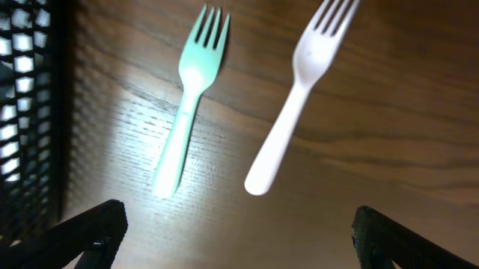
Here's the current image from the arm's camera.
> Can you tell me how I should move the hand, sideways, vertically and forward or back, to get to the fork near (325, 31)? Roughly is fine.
57mm to the right, 67mm up and 99mm forward, relative to the hand.
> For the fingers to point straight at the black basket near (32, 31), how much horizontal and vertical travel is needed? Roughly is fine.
Shift 114mm to the left and 68mm up.
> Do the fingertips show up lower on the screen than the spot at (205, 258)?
No.
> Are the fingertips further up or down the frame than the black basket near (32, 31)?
The fingertips are further down in the frame.
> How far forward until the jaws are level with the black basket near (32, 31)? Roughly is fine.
I'd say 72mm.
